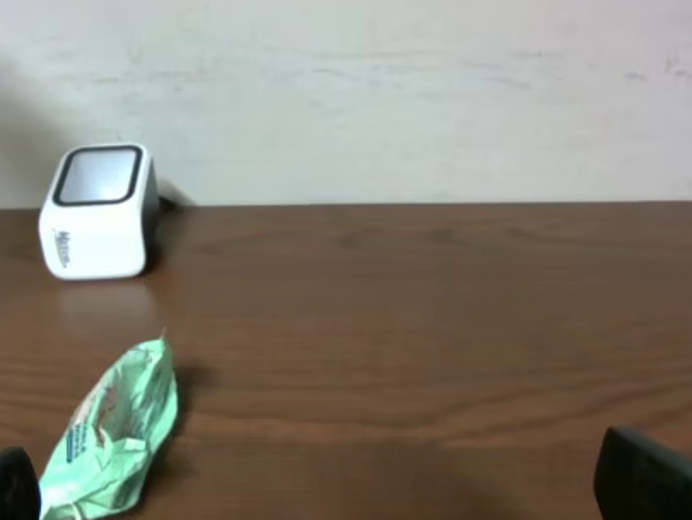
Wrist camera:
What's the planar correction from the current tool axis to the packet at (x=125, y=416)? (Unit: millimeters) left 95 mm; down 111 mm
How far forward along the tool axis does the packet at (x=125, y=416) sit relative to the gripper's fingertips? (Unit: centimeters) 16.3 cm
